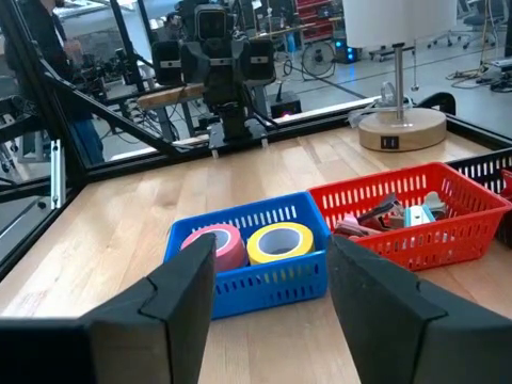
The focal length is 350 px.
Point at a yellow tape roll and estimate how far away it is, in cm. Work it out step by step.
Location: (282, 240)
Opposite edges: (248, 248), (311, 234)
Apparent size = √((311 − 248)² + (248 − 234)²) = 65 px
True size ≈ 5.9 cm
Distance from the camera = focal length × true size ÷ apparent size = 350 × 5.9 ÷ 65 = 31.8 cm
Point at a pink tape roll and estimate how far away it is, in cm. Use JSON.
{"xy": [233, 255], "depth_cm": 32.3}
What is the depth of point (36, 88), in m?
0.669
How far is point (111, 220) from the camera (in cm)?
56.1
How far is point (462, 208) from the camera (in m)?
0.342
